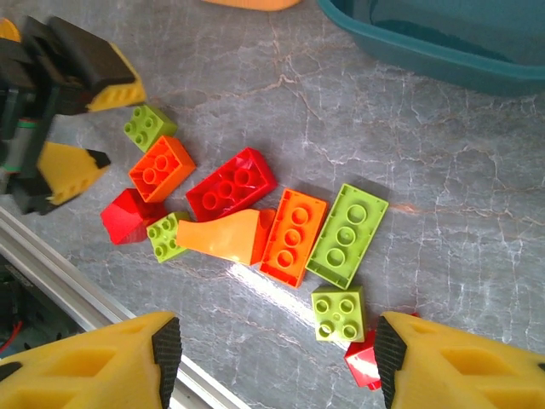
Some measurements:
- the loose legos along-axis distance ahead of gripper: 13 centimeters
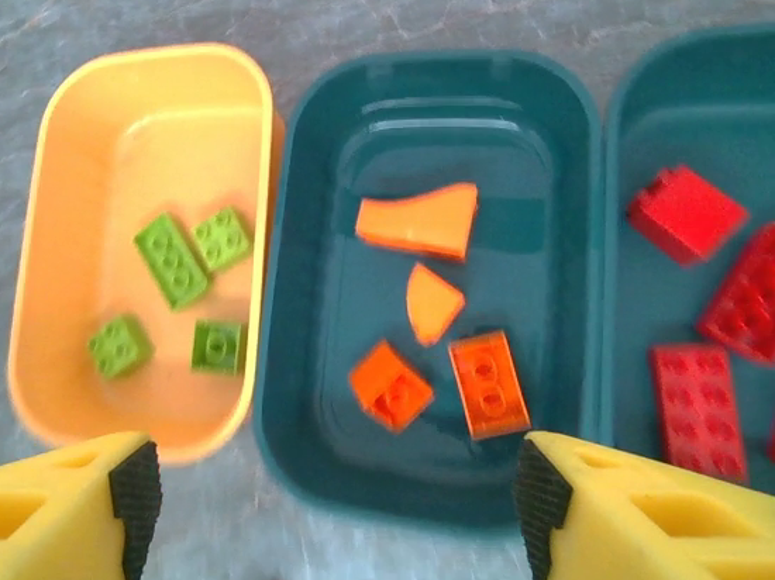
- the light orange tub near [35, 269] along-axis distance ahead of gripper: 24 centimeters
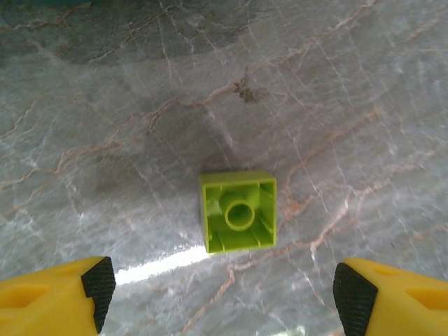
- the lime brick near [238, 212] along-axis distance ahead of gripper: 4 centimeters
